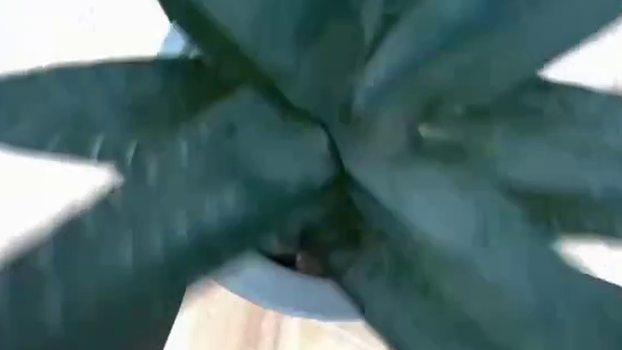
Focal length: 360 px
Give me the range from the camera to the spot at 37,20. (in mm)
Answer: 185 mm
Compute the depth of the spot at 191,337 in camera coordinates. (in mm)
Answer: 148 mm
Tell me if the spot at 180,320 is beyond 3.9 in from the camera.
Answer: yes
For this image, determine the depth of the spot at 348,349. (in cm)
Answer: 15.5 cm
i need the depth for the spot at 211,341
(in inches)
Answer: 5.8 in
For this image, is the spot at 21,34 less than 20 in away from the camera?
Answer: yes
